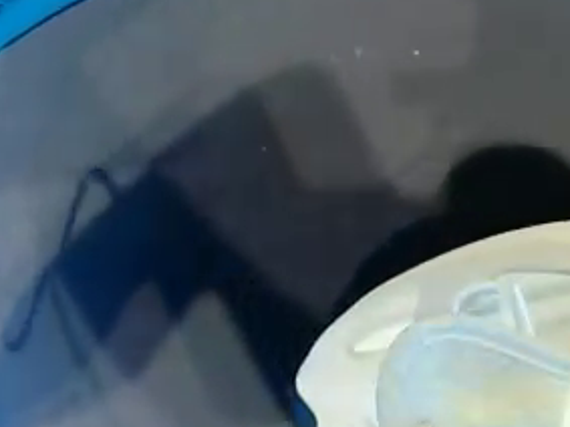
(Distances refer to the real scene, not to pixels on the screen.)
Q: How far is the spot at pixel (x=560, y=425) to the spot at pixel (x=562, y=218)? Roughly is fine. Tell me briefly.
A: roughly 0.10 metres
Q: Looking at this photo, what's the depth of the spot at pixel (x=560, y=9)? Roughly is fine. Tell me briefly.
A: Depth: 0.16 metres.
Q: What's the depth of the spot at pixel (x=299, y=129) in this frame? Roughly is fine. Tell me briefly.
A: 0.21 metres, roughly.
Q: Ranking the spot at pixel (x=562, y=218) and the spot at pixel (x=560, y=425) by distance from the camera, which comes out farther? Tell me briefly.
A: I'd go with the spot at pixel (x=562, y=218).
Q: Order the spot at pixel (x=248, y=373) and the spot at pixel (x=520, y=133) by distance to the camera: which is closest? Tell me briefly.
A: the spot at pixel (x=520, y=133)
